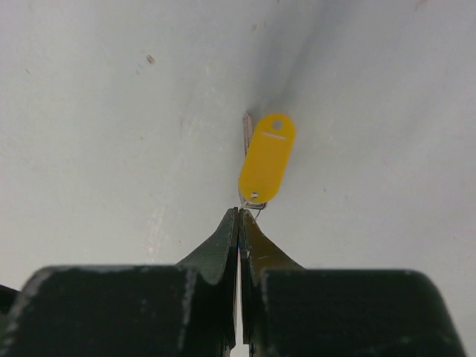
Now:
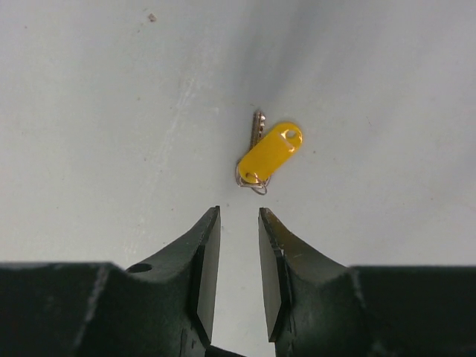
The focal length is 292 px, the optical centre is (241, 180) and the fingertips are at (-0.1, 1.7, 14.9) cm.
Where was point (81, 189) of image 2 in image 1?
[91, 220]
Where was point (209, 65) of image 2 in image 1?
[211, 105]
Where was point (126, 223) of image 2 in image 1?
[136, 252]
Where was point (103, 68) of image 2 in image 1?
[105, 109]
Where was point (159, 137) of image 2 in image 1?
[164, 174]
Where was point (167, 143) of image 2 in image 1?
[172, 180]
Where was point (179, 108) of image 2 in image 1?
[182, 147]
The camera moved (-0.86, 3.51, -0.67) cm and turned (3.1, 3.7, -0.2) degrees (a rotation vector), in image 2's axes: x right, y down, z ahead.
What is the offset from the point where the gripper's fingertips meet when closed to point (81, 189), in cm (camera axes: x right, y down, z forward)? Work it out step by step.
Same point in image 1: (91, 220)
Lens distortion: small
Corrected for the turn = (91, 220) rotated by (-3.1, -3.7, 0.2) degrees = (65, 237)
Parallax in y = 237 - 189 = 48 px
Pixels from centre = 237 - 180 = 57 px
Depth = (focal length * move down - pixels from centre * move ahead) / parallax = (292 * 3.51 - 57 * (-0.67)) / 48 = (1024.92 - (-38.19)) / 48 = 1063.11 / 48 = 22.1 cm
Right of the camera = (x - centre x) * depth / focal length = (81 - 241) * 22.1 / 292 = -12.1 cm
Down from the camera = (y - centre y) * depth / focal length = (189 - 180) * 22.1 / 292 = 0.7 cm
From the fingertips = (right, down, depth) - fingertips = (-12.1, 0.7, 22.1) - (-0.1, 1.7, 14.9) = (-12.0, -1.0, 7.2) cm
Would the fingertips close on that exact spot? no
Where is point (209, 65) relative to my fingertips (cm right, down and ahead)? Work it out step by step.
Same point in image 1: (211, 105)
Lens distortion: small
Corrected for the turn = (211, 105) rotated by (-3.1, -3.7, 0.2) degrees = (193, 121)
Parallax in y = 121 - 65 = 56 px
Pixels from centre = 121 - 180 = -59 px
Depth = (focal length * move down - pixels from centre * move ahead) / parallax = (292 * 3.51 - (-59) * (-0.67)) / 56 = (1024.92 - 39.53) / 56 = 985.39 / 56 = 17.6 cm
Right of the camera = (x - centre x) * depth / focal length = (209 - 241) * 17.6 / 292 = -1.9 cm
Down from the camera = (y - centre y) * depth / focal length = (65 - 180) * 17.6 / 292 = -6.9 cm
From the fingertips = (right, down, depth) - fingertips = (-1.9, -6.9, 17.6) - (-0.1, 1.7, 14.9) = (-1.8, -8.6, 2.7) cm
Would the fingertips close on that exact spot? no
